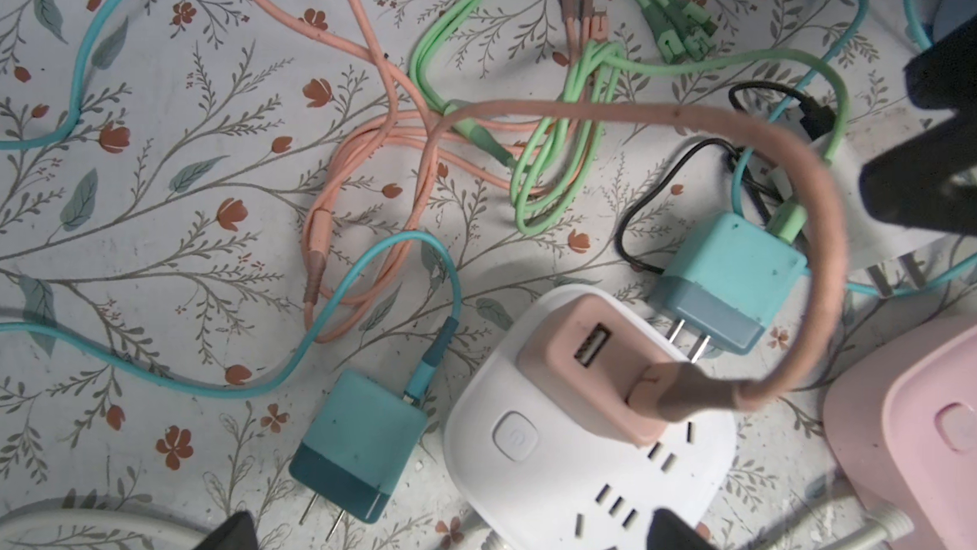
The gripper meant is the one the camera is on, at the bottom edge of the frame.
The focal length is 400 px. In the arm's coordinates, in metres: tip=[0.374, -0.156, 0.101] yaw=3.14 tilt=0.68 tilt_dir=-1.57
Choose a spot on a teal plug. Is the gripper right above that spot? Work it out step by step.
Teal plug: pixel (365, 431)
Where the gripper would land: (447, 484)
Offset right in the picture ≈ -0.032 m
Offset up in the picture ≈ 0.018 m
Picture right, in the arm's axes = (cos(yaw), sin(yaw)) = (cos(3.14), sin(3.14)) = (-1.000, 0.002)
Picture up, in the arm's axes = (-sin(yaw), cos(yaw)) = (-0.002, -1.000)
Move = offset right · picture right + offset up · picture up = -0.032 · (-1.000, 0.002) + 0.018 · (-0.002, -1.000) = (0.032, -0.018) m
Goal = tip + move = (0.374, -0.156) + (0.032, -0.018) = (0.406, -0.174) m
Distance to move = √(0.032² + (-0.018)²) = 0.037 m
Lined up (within 0.02 m)? 0.037 ≥ 0.02, so no
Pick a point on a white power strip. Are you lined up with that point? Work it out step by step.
White power strip: pixel (565, 490)
Where the gripper would land: (447, 484)
Offset right in the picture ≈ 0.045 m
Offset up in the picture ≈ -0.002 m
Picture right, in the arm's axes = (cos(yaw), sin(yaw)) = (cos(3.14), sin(3.14)) = (-1.000, 0.002)
Picture up, in the arm's axes = (-sin(yaw), cos(yaw)) = (-0.002, -1.000)
Move = offset right · picture right + offset up · picture up = 0.045 · (-1.000, 0.002) + (-0.002) · (-0.002, -1.000) = (-0.045, 0.002) m
Goal = tip + move = (0.374, -0.156) + (-0.045, 0.002) = (0.329, -0.154) m
Distance to move = √((-0.045)² + 0.002²) = 0.045 m
Lined up (within 0.02 m)? 0.045 ≥ 0.02, so no
